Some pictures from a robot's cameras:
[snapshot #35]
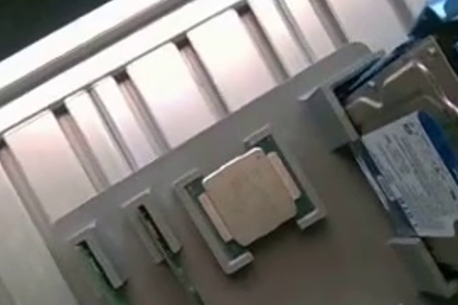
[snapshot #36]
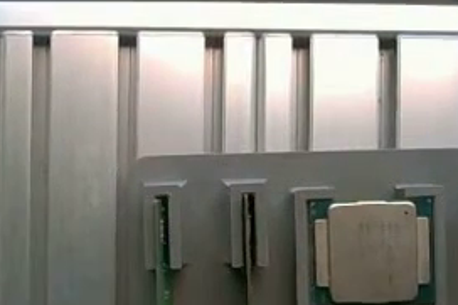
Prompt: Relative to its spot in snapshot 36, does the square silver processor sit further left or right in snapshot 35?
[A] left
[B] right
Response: [A]

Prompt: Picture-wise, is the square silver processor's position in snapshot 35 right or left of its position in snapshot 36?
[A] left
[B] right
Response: [A]

